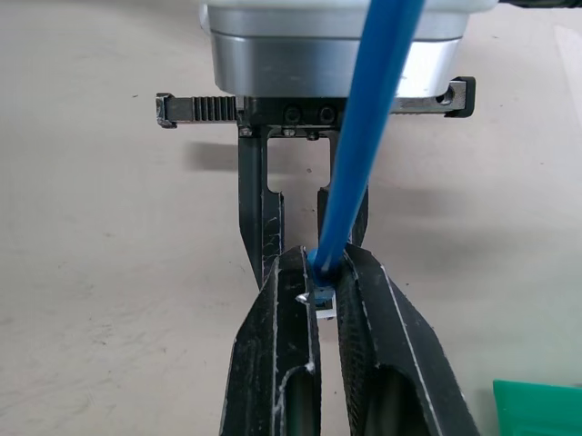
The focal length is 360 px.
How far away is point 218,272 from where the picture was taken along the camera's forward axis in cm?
14.7

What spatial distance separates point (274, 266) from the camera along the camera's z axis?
0.261 feet

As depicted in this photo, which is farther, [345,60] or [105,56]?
[105,56]

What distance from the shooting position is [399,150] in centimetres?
17.3

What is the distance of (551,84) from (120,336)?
0.832 feet

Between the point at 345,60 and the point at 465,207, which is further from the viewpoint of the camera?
the point at 465,207

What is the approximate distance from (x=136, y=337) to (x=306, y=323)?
0.098 metres

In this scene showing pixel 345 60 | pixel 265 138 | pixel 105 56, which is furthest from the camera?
pixel 105 56

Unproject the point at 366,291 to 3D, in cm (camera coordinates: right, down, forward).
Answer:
(1.6, 1.5, 7.2)

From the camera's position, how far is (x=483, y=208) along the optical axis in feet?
0.563

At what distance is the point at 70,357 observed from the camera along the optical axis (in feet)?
0.430

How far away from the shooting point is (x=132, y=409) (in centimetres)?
12.9

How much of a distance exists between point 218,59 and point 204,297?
0.091m

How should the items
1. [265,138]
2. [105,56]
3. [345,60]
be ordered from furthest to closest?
[105,56], [265,138], [345,60]

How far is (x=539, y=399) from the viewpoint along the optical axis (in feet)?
0.440

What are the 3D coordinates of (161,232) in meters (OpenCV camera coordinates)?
(-0.051, 0.006, 0.148)

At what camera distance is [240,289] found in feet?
0.480

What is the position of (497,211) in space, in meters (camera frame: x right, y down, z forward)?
(0.102, -0.003, 0.172)

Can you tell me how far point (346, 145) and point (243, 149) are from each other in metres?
0.060

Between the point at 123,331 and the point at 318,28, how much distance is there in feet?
0.406

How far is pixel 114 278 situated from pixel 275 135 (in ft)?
0.276

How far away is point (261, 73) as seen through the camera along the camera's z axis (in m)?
0.087

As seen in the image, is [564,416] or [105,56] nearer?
[564,416]
